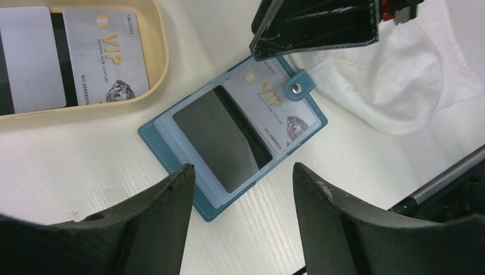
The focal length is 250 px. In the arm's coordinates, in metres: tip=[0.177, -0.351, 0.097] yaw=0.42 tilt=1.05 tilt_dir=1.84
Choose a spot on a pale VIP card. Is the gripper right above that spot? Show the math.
Pale VIP card: at (102, 30)
Going straight down, the gripper lands at: (223, 171)
Error right in the image ≈ -0.105 m
Error up in the image ≈ 0.119 m
Image right, in the arm's axes = (cos(yaw), sin(yaw)) = (cos(0.42), sin(0.42)) = (0.913, 0.408)
Image up, in the arm's axes = (-sin(yaw), cos(yaw)) = (-0.408, 0.913)
Move = error right × image right + error up × image up = -0.105 × (0.913, 0.408) + 0.119 × (-0.408, 0.913) = (-0.144, 0.066) m
Goal = tip + move = (0.177, -0.351) + (-0.144, 0.066) = (0.033, -0.285) m
Distance to move = √((-0.144)² + 0.066²) = 0.158 m
Lined up (within 0.02 m)? 0.158 ≥ 0.02, so no
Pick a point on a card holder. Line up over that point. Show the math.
Card holder: at (236, 126)
Going straight down, the gripper lands at: (223, 171)
Error right in the image ≈ 0.012 m
Error up in the image ≈ 0.041 m
Image right, in the arm's axes = (cos(yaw), sin(yaw)) = (cos(0.42), sin(0.42)) = (0.913, 0.408)
Image up, in the arm's axes = (-sin(yaw), cos(yaw)) = (-0.408, 0.913)
Move = error right × image right + error up × image up = 0.012 × (0.913, 0.408) + 0.041 × (-0.408, 0.913) = (-0.006, 0.042) m
Goal = tip + move = (0.177, -0.351) + (-0.006, 0.042) = (0.171, -0.309) m
Distance to move = √((-0.006)² + 0.042²) = 0.042 m
Lined up before the move (within 0.02 m)? 0.042 ≥ 0.02, so no
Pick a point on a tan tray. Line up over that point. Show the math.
Tan tray: at (39, 118)
Going straight down, the gripper lands at: (223, 171)
Error right in the image ≈ -0.137 m
Error up in the image ≈ 0.037 m
Image right, in the arm's axes = (cos(yaw), sin(yaw)) = (cos(0.42), sin(0.42)) = (0.913, 0.408)
Image up, in the arm's axes = (-sin(yaw), cos(yaw)) = (-0.408, 0.913)
Move = error right × image right + error up × image up = -0.137 × (0.913, 0.408) + 0.037 × (-0.408, 0.913) = (-0.140, -0.022) m
Goal = tip + move = (0.177, -0.351) + (-0.140, -0.022) = (0.037, -0.373) m
Distance to move = √((-0.140)² + (-0.022)²) = 0.142 m
Lined up before the move (within 0.02 m)? 0.142 ≥ 0.02, so no
